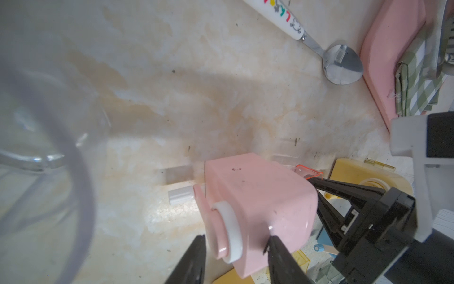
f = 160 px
Operator: Which one, up or down in the camera frame, makes the tool point straight at the spoon? Format: JSON
Robot: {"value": "up"}
Operator: Compute the lateral displacement of the spoon from the center of the fingertips. Report lengths in cm. Round it. Format: JSON Positive means left.
Robot: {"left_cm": -13}
Operator: distance camera the spoon
Report lengths in cm. Round it. Format: JSON
Robot: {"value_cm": 18}
